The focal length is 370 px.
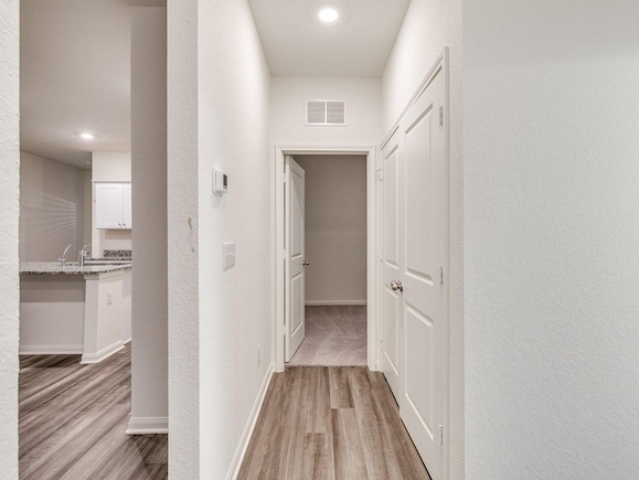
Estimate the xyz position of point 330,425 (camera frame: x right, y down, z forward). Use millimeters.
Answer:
(73, 1185, 2372)

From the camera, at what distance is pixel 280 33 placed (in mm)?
2668

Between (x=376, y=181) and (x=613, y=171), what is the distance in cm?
194

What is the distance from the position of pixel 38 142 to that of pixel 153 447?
575 centimetres

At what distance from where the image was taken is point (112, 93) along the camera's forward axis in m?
3.92

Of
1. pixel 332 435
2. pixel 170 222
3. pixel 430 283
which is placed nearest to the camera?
pixel 170 222

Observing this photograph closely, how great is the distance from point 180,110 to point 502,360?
1.55 meters

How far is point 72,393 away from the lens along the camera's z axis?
2.99 m

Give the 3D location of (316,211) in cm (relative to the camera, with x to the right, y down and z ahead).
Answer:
(-5, -52, 662)

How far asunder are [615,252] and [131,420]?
9.10 ft

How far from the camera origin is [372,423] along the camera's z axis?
7.88 feet

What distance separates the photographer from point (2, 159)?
58 cm

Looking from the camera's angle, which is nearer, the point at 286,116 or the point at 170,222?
the point at 170,222

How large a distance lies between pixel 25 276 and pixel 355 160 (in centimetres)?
486

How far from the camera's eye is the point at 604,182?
4.79 feet

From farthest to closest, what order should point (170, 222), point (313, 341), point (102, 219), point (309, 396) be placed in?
1. point (102, 219)
2. point (313, 341)
3. point (309, 396)
4. point (170, 222)

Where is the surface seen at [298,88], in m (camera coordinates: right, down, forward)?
(-0.19, -1.37, 3.34)

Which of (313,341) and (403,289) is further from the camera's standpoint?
(313,341)

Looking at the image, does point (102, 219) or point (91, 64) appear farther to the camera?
point (102, 219)

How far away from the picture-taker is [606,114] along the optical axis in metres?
1.47

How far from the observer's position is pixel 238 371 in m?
2.04

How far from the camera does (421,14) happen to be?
6.54ft

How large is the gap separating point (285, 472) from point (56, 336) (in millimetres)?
3273
